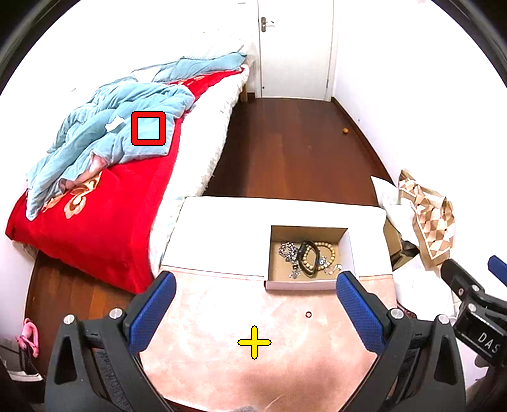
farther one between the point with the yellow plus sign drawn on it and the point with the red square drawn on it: The point with the red square drawn on it.
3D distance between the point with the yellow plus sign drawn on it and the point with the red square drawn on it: 75.3 cm.
